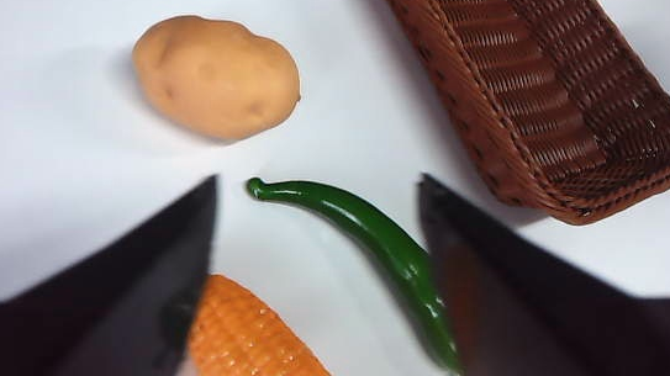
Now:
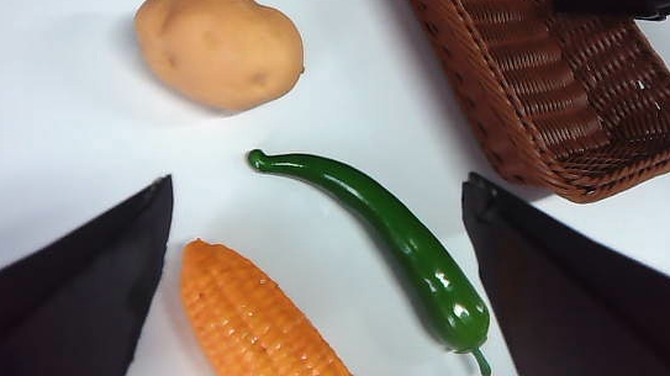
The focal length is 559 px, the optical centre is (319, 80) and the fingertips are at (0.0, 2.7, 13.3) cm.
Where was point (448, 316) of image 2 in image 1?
[450, 341]
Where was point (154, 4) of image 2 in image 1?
[152, 37]
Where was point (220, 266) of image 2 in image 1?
[219, 297]
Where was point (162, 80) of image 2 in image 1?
[160, 112]
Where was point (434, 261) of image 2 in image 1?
[434, 286]
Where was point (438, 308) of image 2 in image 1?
[440, 334]
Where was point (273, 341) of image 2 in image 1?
[273, 372]
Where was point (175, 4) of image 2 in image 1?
[172, 36]
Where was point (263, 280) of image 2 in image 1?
[263, 310]
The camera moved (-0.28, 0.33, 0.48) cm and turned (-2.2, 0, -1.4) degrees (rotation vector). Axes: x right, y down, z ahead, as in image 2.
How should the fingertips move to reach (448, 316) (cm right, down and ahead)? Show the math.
Same point in image 1: (450, 341)
Lens distortion: small
Corrected for the turn = (450, 341) rotated by (2.2, 0, 1.4) degrees = (442, 318)
Disparity in x = 442 - 448 = -6 px, too small to triangulate
Estimated depth ≈ 29.0 cm
Right of the camera = (x - centre x) * depth / focal length = (448 - 319) * 29.0 / 559 = 6.7 cm
Down from the camera = (y - centre y) * depth / focal length = (316 - 80) * 29.0 / 559 = 12.2 cm
From the fingertips = (right, down, depth) - fingertips = (6.7, 12.2, 29.0) - (0.0, 2.7, 13.3) = (6.7, 9.5, 15.7) cm
Would the fingertips close on that exact spot? no
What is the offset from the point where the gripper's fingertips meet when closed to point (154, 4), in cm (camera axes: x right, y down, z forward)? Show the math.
Same point in image 1: (152, 37)
Lens distortion: small
Corrected for the turn = (152, 37) rotated by (2.2, 0, 1.4) degrees = (153, 11)
Disparity in y = 11 - 4 = 7 px, too small to triangulate
Estimated depth ≈ 29.5 cm
Right of the camera = (x - centre x) * depth / focal length = (154 - 319) * 29.5 / 559 = -8.7 cm
Down from the camera = (y - centre y) * depth / focal length = (4 - 80) * 29.5 / 559 = -4.0 cm
From the fingertips = (right, down, depth) - fingertips = (-8.7, -4.0, 29.5) - (0.0, 2.7, 13.3) = (-8.7, -6.7, 16.2) cm
Would the fingertips close on that exact spot? no
